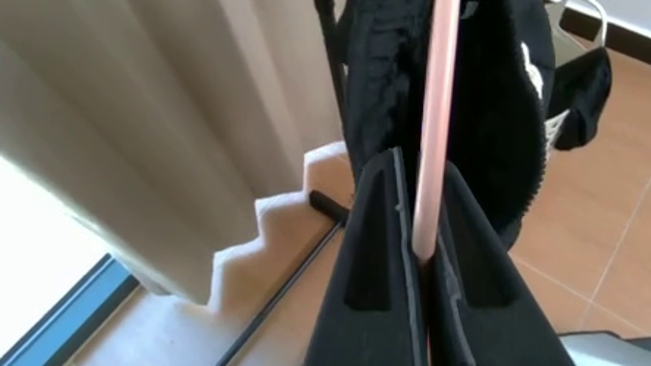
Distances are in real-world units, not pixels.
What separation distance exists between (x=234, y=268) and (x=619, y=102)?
4.171 ft

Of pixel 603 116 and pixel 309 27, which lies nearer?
pixel 309 27

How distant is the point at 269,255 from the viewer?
1.298m

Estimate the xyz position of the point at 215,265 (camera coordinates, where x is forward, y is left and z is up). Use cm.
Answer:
(131.0, 29.0, -21.9)

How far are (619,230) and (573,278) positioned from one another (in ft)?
0.656

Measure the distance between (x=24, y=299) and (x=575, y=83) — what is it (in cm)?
133.2

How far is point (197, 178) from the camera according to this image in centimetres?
96.1

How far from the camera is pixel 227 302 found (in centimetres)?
124.6

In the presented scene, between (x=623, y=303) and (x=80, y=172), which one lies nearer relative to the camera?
(x=80, y=172)

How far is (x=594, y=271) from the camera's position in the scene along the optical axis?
1.168 m

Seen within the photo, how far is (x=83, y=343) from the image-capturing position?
4.127ft

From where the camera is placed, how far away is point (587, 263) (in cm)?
118.0

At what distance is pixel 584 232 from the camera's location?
122.6 cm

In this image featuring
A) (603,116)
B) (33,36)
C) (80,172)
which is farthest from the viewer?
(603,116)

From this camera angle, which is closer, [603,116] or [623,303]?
[623,303]

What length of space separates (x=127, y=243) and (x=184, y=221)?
0.184 m

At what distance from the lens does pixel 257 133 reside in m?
0.989

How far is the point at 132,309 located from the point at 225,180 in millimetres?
518

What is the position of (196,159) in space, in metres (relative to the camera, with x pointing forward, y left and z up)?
(0.922, 0.238, 0.043)

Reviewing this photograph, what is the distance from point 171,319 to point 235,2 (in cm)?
82.4

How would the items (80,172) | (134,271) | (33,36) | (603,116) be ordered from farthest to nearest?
1. (603,116)
2. (134,271)
3. (80,172)
4. (33,36)

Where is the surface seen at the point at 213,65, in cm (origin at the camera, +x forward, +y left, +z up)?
(81.4, 18.2, 19.3)

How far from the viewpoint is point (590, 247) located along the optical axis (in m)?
1.201
